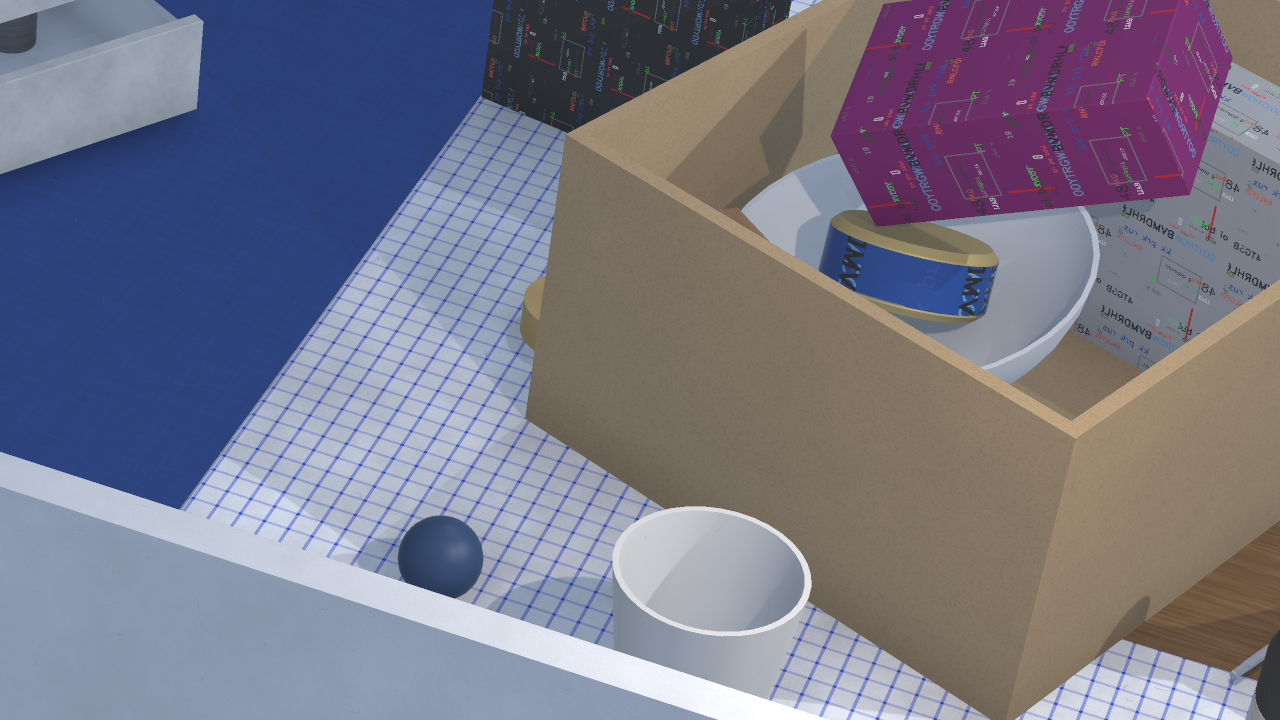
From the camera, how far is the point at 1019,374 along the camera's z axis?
1.901 m

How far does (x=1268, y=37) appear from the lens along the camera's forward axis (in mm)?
2085

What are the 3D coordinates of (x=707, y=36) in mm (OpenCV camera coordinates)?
(36, -171, 2117)

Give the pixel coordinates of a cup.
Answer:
(708, 592)

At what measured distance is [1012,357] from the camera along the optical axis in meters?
1.879

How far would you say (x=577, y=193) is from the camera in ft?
6.217

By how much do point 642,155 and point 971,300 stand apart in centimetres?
17.4

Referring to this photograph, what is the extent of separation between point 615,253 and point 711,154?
0.372 ft

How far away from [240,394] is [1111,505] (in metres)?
1.302

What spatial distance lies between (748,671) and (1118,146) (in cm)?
31.5

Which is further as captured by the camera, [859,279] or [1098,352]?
[1098,352]

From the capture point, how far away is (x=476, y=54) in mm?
3434

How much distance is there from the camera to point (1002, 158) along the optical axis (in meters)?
1.891

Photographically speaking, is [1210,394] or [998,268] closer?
[1210,394]

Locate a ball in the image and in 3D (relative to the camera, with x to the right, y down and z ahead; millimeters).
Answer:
(441, 556), at (-91, 90, 1839)

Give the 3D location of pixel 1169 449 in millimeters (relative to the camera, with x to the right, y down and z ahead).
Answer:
(243, 41, 1836)

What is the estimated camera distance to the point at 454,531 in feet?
6.053

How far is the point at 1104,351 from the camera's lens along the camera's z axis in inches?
82.31

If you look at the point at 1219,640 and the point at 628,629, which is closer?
the point at 628,629
